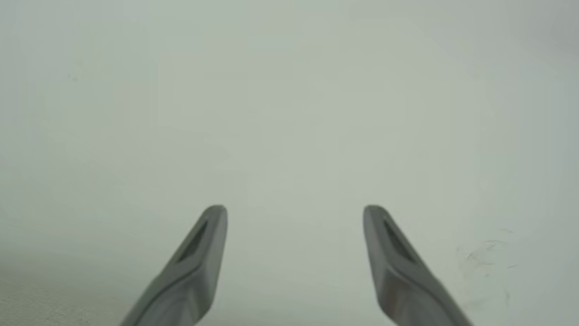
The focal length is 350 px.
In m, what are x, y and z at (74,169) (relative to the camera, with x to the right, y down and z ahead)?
(-0.386, 0.012, 0.614)

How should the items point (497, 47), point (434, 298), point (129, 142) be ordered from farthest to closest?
point (129, 142) > point (497, 47) > point (434, 298)

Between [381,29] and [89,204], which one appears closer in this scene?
[381,29]

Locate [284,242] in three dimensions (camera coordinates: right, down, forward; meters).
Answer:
(-0.009, 0.141, 0.599)

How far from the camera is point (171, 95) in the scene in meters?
0.584

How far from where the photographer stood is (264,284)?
0.611 meters

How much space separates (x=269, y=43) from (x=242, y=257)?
1.201 ft

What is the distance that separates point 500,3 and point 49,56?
73.0cm

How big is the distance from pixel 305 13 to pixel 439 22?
0.668ft

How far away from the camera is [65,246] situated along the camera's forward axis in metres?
0.635

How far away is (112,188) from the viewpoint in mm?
612

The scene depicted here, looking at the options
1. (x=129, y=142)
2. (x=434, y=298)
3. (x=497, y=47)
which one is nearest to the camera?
(x=434, y=298)

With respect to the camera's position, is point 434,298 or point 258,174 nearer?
point 434,298

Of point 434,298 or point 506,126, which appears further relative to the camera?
point 506,126

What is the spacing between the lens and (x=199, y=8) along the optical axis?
565 mm

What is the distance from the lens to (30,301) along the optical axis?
0.386 meters

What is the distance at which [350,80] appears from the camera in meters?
0.559

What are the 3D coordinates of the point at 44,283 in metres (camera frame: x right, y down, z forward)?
(-0.324, 0.158, 0.433)

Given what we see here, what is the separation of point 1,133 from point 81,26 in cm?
24.9

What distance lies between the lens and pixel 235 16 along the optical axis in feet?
1.844

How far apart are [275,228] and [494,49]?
0.450 meters

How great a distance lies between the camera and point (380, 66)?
0.553 m

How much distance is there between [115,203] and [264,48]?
14.90 inches
